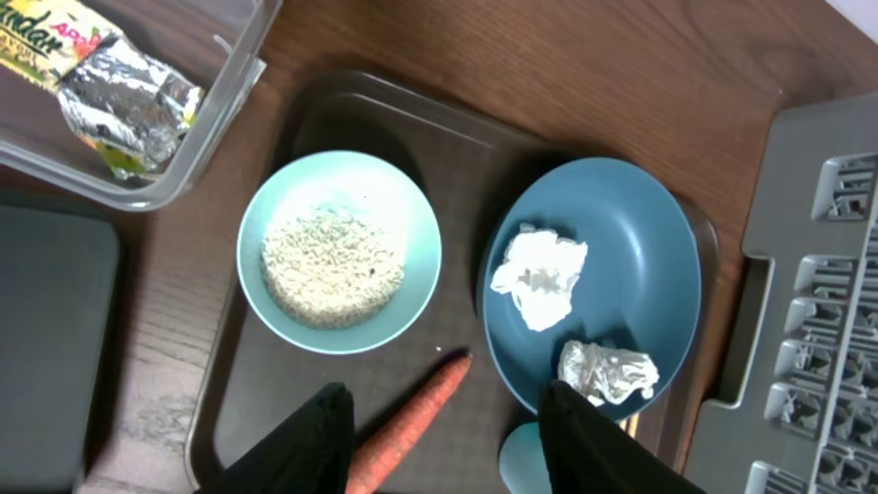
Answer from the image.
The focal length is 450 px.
Q: Not the length, the width: how wide is the wrapper @ 601,371?
A: 4.3cm
Q: Tell me how wide the tissue @ 538,272 is.
A: 5.5cm
Q: Any idea how far the tissue @ 538,272 is from the wrapper @ 601,371?
A: 9.2cm
